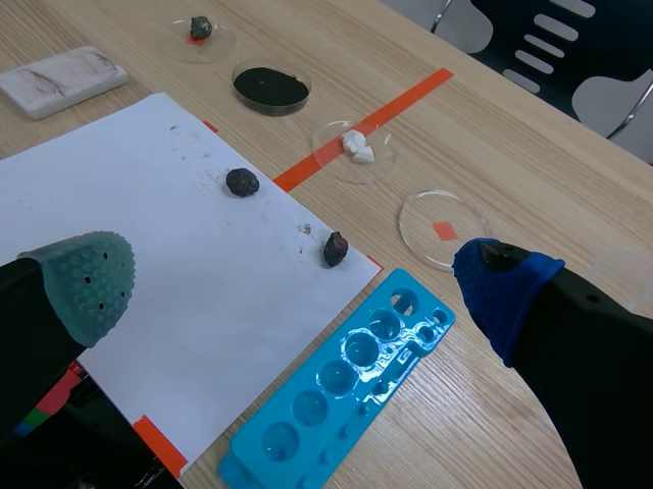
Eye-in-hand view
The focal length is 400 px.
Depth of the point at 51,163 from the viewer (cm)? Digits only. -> 34.8
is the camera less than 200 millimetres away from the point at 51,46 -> No
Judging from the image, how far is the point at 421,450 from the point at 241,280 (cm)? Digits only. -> 18.4
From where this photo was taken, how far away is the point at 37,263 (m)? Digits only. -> 0.082
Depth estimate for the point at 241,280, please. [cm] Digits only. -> 32.1
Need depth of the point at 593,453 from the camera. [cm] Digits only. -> 7.2
